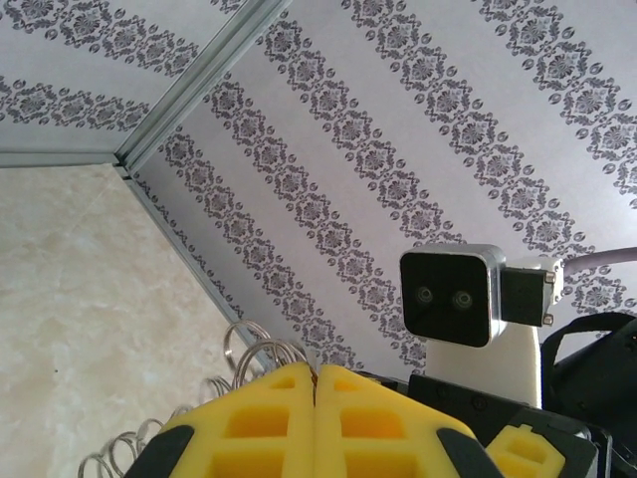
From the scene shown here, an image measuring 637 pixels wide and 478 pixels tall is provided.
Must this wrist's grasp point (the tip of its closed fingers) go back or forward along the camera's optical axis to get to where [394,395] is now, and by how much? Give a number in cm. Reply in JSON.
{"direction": "back", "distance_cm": 1.9}

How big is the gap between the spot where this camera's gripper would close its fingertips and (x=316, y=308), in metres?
0.614

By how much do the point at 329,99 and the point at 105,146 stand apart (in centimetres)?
40.3

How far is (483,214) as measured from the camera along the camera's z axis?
586mm

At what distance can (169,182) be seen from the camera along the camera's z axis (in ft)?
2.425

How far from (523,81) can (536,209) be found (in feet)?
0.591

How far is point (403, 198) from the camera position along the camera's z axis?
2.022 feet

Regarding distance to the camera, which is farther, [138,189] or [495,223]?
[138,189]

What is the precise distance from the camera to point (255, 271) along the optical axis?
0.724 metres

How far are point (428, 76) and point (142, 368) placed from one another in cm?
55.6

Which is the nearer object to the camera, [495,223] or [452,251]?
[452,251]

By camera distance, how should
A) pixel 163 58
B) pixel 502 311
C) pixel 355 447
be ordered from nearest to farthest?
pixel 355 447, pixel 502 311, pixel 163 58

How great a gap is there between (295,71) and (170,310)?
418 millimetres

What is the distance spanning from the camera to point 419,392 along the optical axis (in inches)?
7.00

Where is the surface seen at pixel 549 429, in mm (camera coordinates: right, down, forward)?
(82, 65, 134)

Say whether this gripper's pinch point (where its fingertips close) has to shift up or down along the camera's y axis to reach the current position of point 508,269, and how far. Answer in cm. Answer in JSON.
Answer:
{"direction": "up", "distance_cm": 2.3}

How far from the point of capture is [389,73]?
1.916 ft

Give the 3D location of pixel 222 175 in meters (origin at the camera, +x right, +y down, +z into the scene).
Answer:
(-0.160, -0.119, 0.704)

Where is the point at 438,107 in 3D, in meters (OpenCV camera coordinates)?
(0.186, -0.199, 0.573)

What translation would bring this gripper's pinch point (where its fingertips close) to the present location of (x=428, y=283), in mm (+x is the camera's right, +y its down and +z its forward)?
(51, -16, 82)

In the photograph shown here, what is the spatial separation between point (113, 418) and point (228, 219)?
0.385 metres

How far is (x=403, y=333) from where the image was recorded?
66.2 centimetres

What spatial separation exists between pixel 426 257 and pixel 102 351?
1.379 feet

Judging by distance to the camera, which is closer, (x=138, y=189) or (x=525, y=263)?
(x=525, y=263)

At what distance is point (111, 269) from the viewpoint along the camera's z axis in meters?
0.530

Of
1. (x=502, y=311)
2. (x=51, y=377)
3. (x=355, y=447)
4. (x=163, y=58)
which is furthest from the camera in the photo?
(x=163, y=58)

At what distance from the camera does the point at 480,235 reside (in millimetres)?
593
